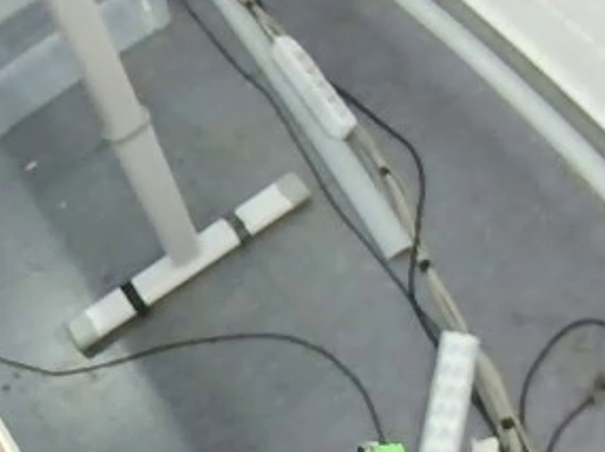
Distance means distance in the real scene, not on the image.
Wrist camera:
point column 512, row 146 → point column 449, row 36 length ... 1 foot.
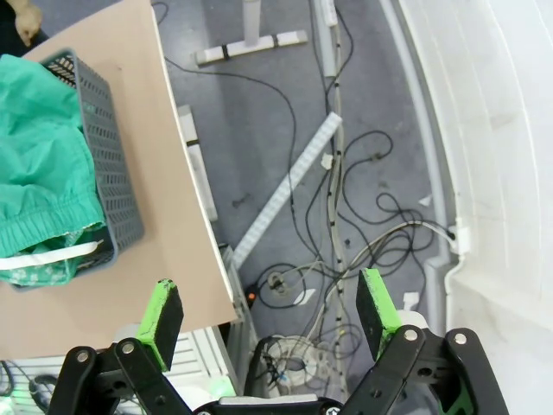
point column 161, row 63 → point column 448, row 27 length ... 4 feet.
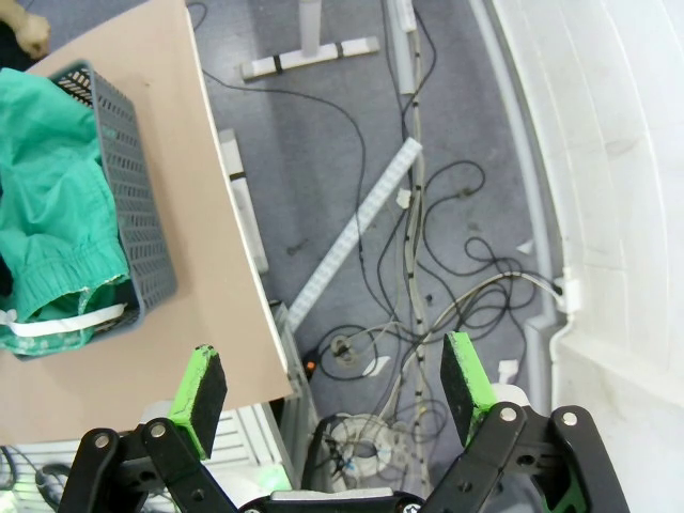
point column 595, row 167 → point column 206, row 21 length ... 5 feet.
